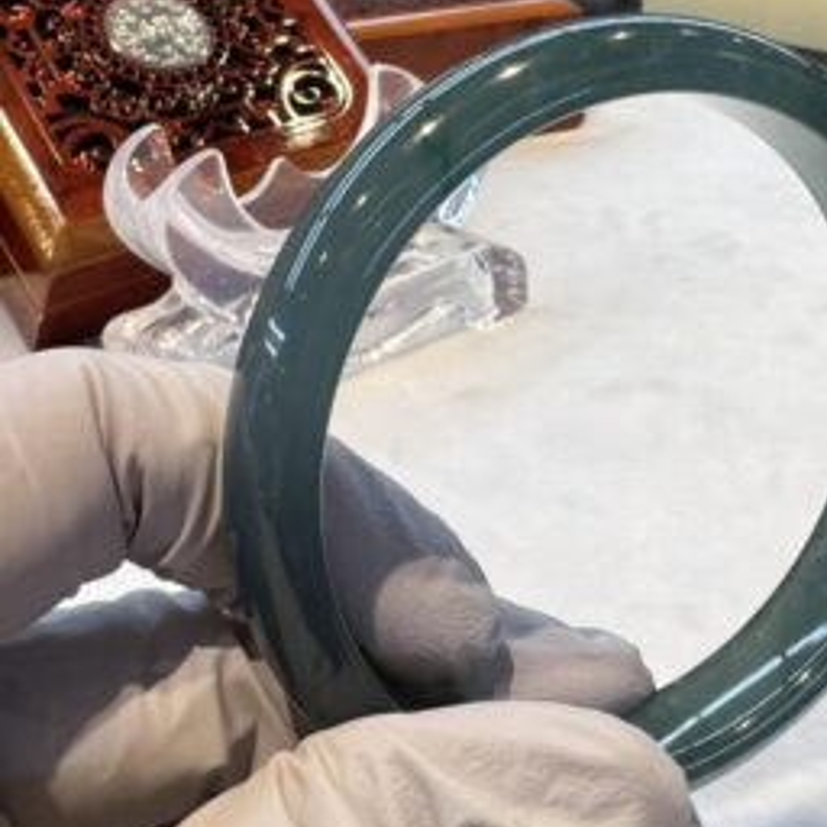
**Question:** Does the clear plastic stand near (256, 234) measure less than 100 millimetres from side to side?
**Answer:** Yep.

**Question:** From the camera's point of view, which is nearer: the clear plastic stand near (256, 234) or the jade bangle near (434, 172)?
**Answer:** The jade bangle.

